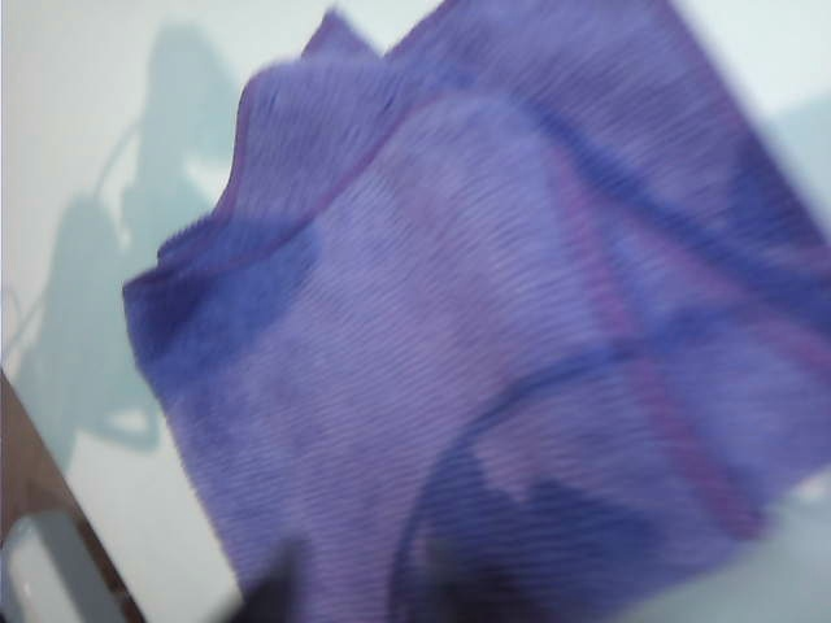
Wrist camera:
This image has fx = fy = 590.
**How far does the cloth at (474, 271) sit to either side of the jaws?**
Right by 2.0 cm.

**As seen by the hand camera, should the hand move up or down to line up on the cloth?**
Up.

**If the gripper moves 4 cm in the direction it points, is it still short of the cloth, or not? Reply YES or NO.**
YES.

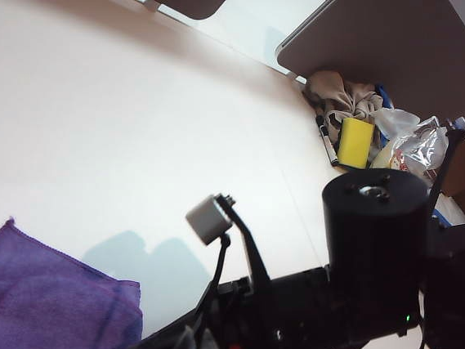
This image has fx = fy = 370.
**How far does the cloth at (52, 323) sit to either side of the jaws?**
Left by 13.1 cm.

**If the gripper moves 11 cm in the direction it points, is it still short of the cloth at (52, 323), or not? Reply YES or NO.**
YES.

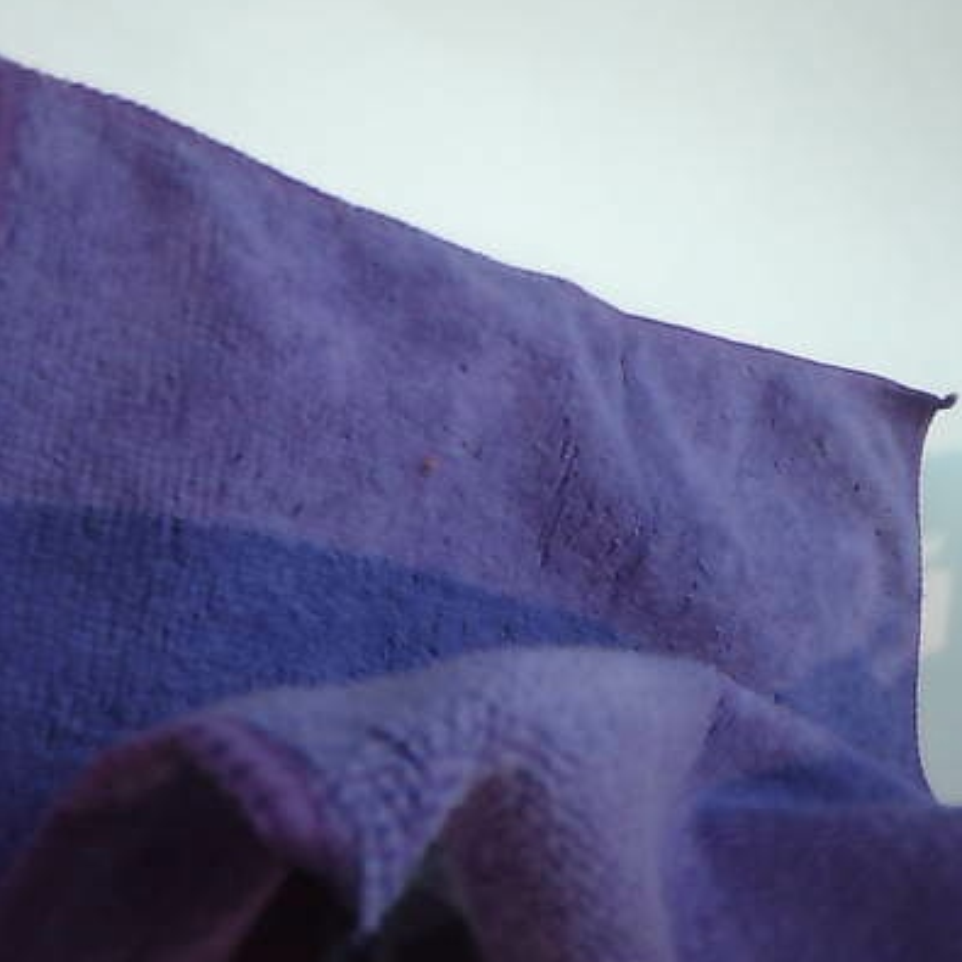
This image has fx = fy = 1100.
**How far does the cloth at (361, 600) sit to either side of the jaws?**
Left by 1.3 cm.

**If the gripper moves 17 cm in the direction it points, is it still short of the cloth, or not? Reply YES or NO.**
NO.

